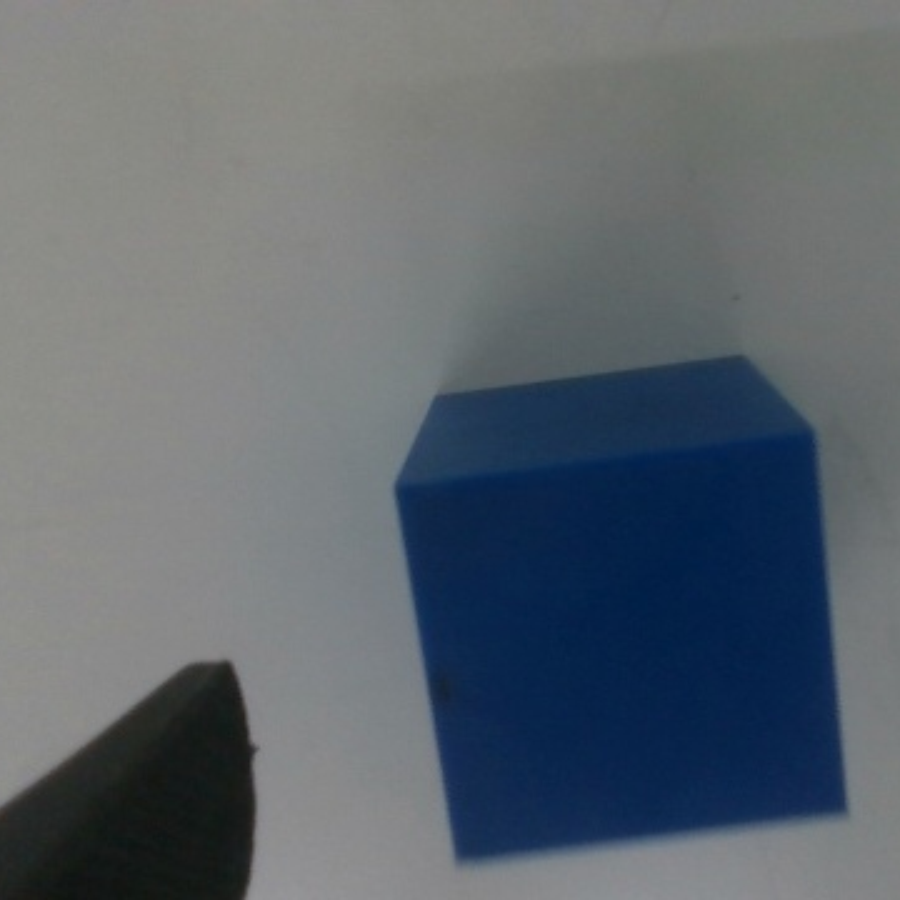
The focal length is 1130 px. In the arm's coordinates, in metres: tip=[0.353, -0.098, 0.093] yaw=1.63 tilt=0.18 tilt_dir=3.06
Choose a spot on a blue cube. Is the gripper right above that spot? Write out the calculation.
Blue cube: pixel (623, 601)
Going straight down, the gripper lands at: (605, 660)
Gap right in the image: about 0.002 m
Gap up in the image: about 0.007 m
Image right, in the arm's axes = (cos(yaw), sin(yaw)) = (cos(1.63), sin(1.63)) = (-0.059, 0.998)
Image up, in the arm's axes = (-sin(yaw), cos(yaw)) = (-0.998, -0.059)
Move = gap right * image right + gap up * image up = 0.002 * (-0.059, 0.998) + 0.007 * (-0.998, -0.059) = (-0.007, 0.002) m
Target = tip + move = (0.353, -0.098) + (-0.007, 0.002) = (0.346, -0.096) m
Distance to move = sqrt((-0.007)^2 + 0.002^2) = 0.007 m
Lined up (within 0.02 m)? 0.007 < 0.02, so yes
